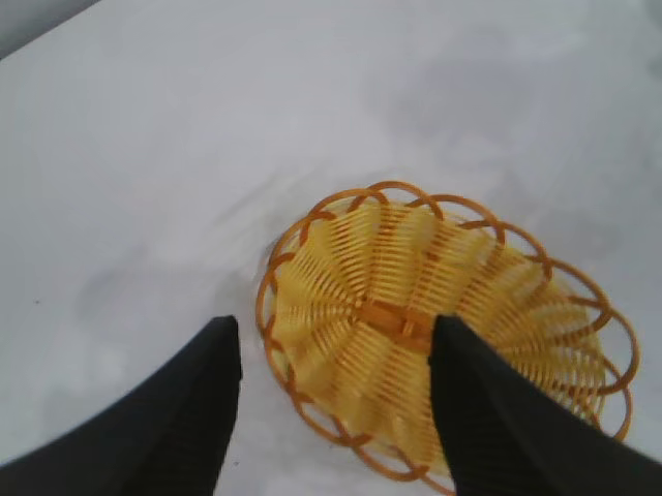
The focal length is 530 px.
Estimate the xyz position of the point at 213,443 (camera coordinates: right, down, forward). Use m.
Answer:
(-0.023, 0.040, 0.101)

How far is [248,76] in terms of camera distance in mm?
290

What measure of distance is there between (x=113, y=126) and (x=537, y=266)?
0.222m

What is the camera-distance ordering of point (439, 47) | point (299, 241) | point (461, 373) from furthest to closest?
1. point (439, 47)
2. point (299, 241)
3. point (461, 373)

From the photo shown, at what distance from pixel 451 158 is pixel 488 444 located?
24.0 cm

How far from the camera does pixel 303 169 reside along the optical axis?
29.6 cm

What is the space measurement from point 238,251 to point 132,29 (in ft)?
0.426

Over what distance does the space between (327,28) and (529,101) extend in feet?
0.407

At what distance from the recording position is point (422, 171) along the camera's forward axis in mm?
306

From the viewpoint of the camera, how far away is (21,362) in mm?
264

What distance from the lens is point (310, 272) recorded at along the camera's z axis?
249 mm

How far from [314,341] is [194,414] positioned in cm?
16.3

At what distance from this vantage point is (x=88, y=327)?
27.1 cm

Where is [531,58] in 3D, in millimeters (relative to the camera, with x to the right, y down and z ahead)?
(113, -103, 315)

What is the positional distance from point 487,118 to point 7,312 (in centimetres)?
27.7

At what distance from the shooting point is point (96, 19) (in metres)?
0.282

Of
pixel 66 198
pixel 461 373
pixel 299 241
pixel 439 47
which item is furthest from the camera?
pixel 439 47

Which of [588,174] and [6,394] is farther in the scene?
[588,174]

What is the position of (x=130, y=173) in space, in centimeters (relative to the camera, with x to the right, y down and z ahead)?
(-10.6, -3.2, 27.6)

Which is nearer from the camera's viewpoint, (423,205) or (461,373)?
(461,373)

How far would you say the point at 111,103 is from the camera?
0.278 meters

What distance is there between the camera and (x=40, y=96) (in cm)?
27.5

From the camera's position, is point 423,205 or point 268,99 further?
point 268,99
